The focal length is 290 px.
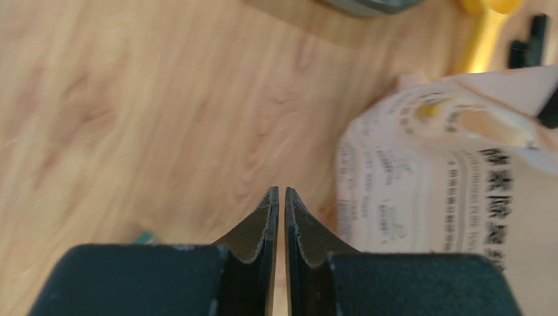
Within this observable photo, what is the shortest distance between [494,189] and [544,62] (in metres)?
0.315

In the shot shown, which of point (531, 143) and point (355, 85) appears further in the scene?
point (355, 85)

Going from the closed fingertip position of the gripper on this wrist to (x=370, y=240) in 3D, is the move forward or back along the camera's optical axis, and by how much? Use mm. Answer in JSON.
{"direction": "forward", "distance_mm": 86}

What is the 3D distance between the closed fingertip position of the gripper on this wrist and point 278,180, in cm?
16.9

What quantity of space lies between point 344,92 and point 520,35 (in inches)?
9.21

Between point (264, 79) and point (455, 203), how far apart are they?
219 mm

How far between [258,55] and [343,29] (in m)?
0.100

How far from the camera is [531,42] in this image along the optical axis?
1.104 feet

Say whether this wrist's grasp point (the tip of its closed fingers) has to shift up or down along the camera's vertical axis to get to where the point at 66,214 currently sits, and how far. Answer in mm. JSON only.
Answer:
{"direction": "down", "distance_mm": 39}

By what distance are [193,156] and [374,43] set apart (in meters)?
0.239

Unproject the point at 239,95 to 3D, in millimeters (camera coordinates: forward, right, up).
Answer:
(309, -48, 71)

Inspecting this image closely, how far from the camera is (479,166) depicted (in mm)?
160

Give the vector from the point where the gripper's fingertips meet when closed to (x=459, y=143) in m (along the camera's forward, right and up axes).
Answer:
(0.020, 0.106, 0.028)

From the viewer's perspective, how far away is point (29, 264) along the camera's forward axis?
11.51 inches

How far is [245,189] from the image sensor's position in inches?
12.38

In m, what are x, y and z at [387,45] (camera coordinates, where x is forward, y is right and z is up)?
(0.325, 0.119, 0.133)

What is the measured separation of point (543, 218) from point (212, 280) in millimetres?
172

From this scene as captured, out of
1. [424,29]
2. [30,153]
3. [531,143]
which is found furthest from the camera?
[424,29]

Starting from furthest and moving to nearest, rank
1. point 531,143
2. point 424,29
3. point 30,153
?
point 424,29 > point 30,153 > point 531,143

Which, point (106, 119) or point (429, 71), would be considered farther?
point (429, 71)

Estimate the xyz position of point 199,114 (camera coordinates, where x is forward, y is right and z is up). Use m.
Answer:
(0.305, -0.091, 0.050)

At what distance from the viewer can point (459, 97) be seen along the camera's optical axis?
175mm

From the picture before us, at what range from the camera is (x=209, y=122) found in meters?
0.307

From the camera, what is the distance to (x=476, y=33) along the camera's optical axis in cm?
30.2

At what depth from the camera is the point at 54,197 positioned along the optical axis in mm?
292

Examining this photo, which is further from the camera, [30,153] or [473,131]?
[30,153]

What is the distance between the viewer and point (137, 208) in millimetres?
302
